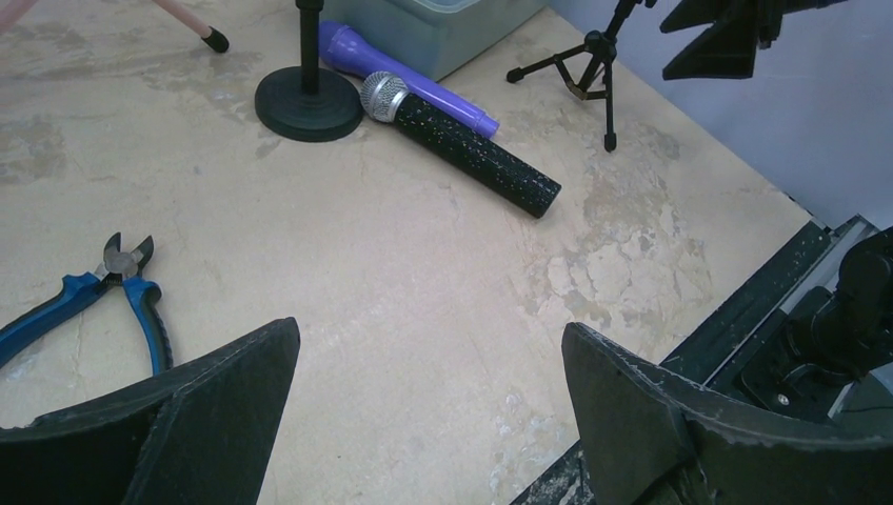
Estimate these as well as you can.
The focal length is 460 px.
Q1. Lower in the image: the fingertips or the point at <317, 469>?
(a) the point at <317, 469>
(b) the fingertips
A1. a

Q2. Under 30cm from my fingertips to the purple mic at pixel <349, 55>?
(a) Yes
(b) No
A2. b

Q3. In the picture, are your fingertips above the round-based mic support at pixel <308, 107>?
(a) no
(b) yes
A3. a

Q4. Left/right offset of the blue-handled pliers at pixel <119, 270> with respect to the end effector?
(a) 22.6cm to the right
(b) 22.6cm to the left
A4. b

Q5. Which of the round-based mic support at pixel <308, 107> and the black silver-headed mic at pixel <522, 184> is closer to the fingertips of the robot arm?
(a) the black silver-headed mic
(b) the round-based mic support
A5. a

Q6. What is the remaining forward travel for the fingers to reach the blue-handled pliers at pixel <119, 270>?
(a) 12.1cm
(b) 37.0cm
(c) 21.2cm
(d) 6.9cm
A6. a

